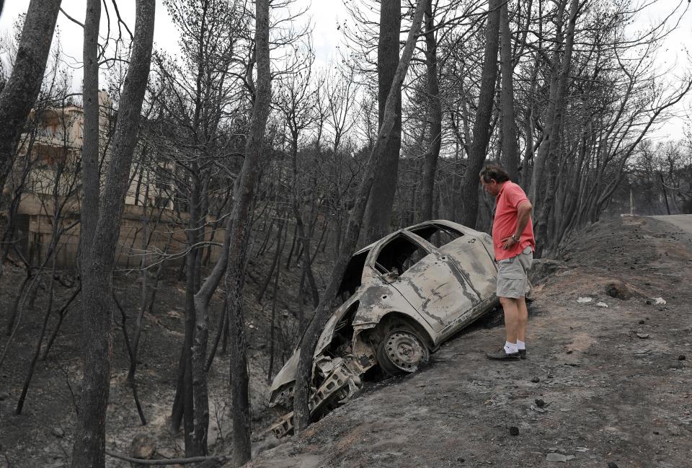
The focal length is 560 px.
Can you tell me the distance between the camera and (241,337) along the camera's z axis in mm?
6801

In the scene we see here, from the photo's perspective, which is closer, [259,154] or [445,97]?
[259,154]

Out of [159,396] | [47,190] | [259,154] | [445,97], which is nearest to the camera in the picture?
[259,154]

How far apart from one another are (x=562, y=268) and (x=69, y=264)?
18.4 m

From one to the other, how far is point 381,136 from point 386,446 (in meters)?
3.65

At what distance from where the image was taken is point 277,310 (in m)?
23.9

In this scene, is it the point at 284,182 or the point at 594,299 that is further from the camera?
the point at 284,182

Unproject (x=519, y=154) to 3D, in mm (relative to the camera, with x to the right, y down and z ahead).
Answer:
(6705, -3067, 21812)

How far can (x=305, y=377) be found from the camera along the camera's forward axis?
20.9 feet

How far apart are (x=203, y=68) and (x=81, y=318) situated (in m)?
10.3

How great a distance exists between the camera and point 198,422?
9.72m

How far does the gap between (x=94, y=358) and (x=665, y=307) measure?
25.4 ft

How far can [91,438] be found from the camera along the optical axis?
6.53 m

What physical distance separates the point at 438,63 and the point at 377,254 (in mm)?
5962

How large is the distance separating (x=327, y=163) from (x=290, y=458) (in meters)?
24.6

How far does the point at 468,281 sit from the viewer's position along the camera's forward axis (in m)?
7.36

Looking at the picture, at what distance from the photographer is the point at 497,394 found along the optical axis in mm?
5188

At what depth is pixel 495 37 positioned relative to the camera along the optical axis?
13.7m

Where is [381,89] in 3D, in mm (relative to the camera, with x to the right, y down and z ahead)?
(639, -2595, 10102)

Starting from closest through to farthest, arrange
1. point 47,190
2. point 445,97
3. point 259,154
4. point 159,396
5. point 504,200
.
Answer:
point 504,200
point 259,154
point 445,97
point 159,396
point 47,190

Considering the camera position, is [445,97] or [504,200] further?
[445,97]

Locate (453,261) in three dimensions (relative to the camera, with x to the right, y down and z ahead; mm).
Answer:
(1414, 359, 7398)

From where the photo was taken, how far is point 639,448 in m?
3.84
